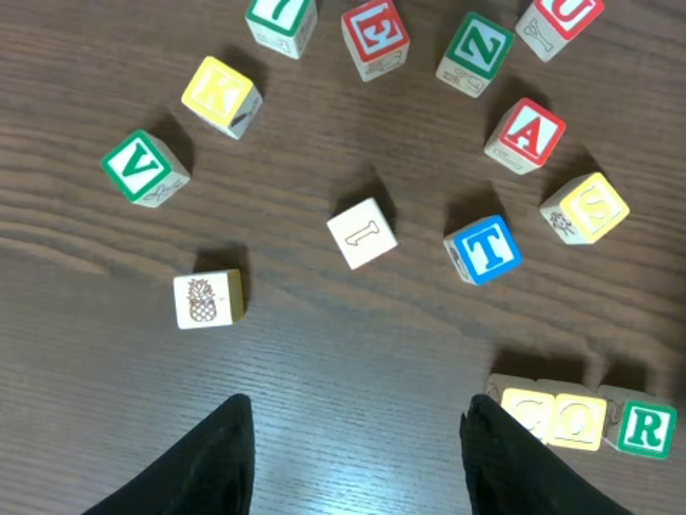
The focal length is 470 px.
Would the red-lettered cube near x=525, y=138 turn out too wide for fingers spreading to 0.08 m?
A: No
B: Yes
A
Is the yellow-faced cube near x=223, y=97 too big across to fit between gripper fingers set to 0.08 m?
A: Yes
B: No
B
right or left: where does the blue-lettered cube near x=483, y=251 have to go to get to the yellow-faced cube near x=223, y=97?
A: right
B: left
B
